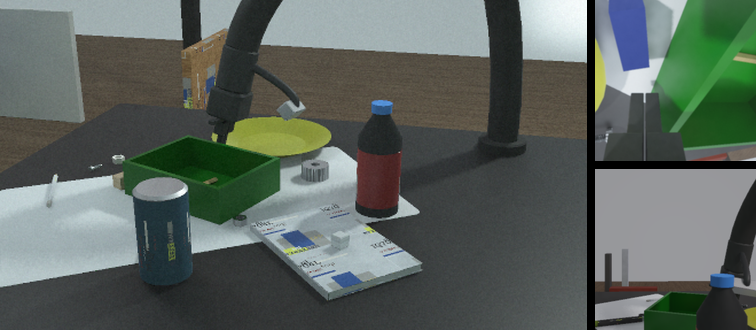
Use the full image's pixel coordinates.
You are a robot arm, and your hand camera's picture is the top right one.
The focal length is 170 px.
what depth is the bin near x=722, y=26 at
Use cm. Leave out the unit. 8.3
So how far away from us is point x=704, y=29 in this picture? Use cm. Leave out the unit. 9.7
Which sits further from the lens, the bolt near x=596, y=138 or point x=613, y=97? bolt near x=596, y=138
